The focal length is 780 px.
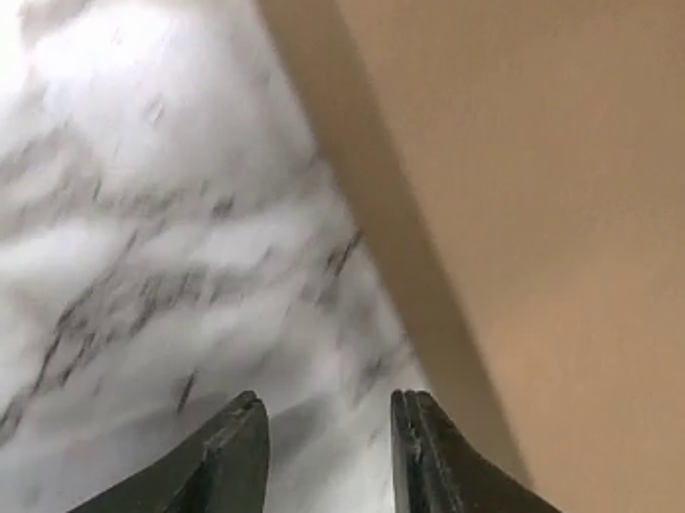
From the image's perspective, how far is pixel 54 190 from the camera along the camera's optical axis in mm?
138

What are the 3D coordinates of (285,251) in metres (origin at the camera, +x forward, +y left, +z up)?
(0.158, 0.011, 0.001)

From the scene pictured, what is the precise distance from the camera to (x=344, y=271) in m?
0.164

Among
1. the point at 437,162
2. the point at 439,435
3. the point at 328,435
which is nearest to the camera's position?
the point at 439,435

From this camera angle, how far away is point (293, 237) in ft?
0.520

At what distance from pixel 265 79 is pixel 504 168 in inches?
1.98

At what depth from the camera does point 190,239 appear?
0.489ft

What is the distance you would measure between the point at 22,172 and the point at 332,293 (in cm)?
6.3

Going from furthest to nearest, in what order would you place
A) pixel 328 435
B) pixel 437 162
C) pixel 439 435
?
pixel 328 435 → pixel 437 162 → pixel 439 435

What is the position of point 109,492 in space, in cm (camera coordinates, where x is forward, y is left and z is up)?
(9.2, 2.8, -2.9)

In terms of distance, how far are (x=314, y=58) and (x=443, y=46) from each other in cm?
2.3

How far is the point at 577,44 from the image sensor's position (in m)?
0.145

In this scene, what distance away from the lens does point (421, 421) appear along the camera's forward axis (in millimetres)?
120

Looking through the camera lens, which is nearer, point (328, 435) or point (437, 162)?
point (437, 162)

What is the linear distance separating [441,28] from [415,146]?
0.066ft

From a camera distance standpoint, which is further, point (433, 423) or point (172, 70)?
point (172, 70)

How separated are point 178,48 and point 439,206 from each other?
57 millimetres

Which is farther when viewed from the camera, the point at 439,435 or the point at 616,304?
the point at 616,304

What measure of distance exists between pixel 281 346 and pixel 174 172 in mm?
40

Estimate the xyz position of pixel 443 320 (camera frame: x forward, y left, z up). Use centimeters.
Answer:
(14.6, -1.9, -1.2)

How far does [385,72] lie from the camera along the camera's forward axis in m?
0.128

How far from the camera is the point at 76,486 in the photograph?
0.141 m

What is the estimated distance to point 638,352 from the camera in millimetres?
156
